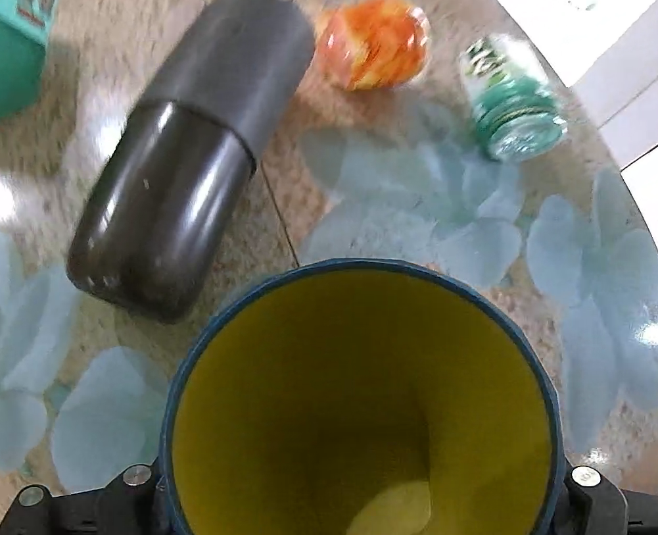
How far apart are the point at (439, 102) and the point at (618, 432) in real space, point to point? A straight line from the point at (439, 102) to the point at (618, 432) would be 0.300 meters long.
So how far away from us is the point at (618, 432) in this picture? The depth at the point at (618, 432) is 0.235 meters.
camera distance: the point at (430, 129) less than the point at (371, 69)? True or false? False.
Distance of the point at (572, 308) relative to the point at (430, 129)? The segment joining the point at (430, 129) and the point at (572, 308) has a length of 0.172 meters.
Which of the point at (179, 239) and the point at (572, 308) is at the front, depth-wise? In the depth comparison of the point at (179, 239) and the point at (572, 308), the closer one is the point at (179, 239).
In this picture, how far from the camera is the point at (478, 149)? From the lens, the point at (478, 149) is about 0.288 meters away.
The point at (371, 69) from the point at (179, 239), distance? The segment joining the point at (371, 69) and the point at (179, 239) has a length of 0.167 meters.
